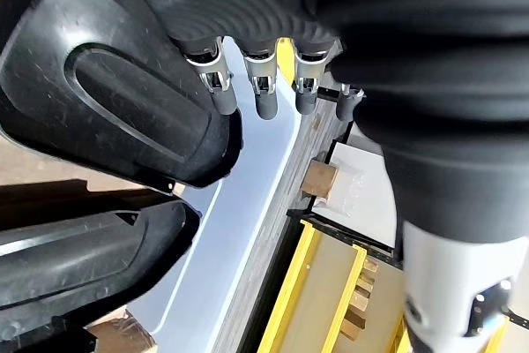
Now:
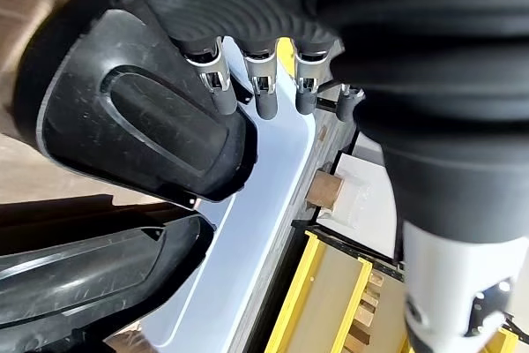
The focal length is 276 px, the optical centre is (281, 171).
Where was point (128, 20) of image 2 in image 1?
out of view
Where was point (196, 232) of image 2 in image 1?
[181, 219]
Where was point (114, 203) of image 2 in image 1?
[89, 189]
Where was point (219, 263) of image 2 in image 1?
[206, 250]
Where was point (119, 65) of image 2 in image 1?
[84, 42]
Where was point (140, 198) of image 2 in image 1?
[117, 183]
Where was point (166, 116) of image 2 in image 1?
[140, 98]
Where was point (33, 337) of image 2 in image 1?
[9, 325]
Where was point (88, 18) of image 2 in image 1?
out of view
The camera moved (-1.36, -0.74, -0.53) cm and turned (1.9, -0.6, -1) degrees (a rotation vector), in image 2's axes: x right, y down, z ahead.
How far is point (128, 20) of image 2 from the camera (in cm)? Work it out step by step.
Match in image 1: out of view, so can't triangulate
Estimated depth ~ 17.5 cm
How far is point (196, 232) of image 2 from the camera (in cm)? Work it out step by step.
Match in image 1: (181, 219)
Lens distortion: small
Corrected for the turn = (181, 219) rotated by (-1.9, 0.6, 1) degrees = (183, 227)
Parallax in x = 183 - 196 = -13 px
Pixels from centre = 183 - 281 = -98 px
Depth = (focal length * move right - pixels from centre * move ahead) / parallax = (276 * (-1.36) - (-98) * (-0.53)) / (-13) = (-375.36 - 51.94) / (-13) = -427.3 / (-13) = 32.9 cm
